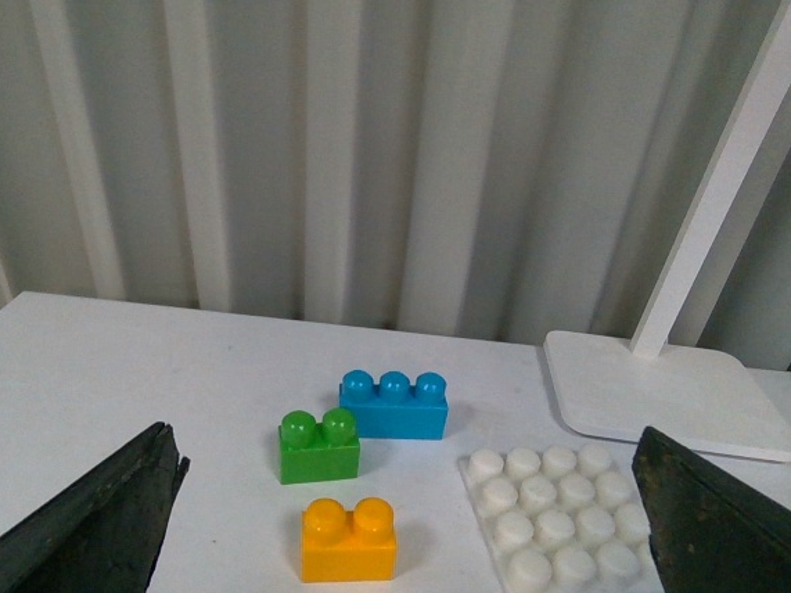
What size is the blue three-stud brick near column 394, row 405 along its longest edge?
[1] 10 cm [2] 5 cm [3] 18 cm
1

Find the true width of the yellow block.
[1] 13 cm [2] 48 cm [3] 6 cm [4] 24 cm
3

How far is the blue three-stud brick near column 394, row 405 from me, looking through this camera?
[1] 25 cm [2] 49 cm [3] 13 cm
2

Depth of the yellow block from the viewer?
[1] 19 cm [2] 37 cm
2

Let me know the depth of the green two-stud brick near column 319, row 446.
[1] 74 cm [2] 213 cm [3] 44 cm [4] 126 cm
3

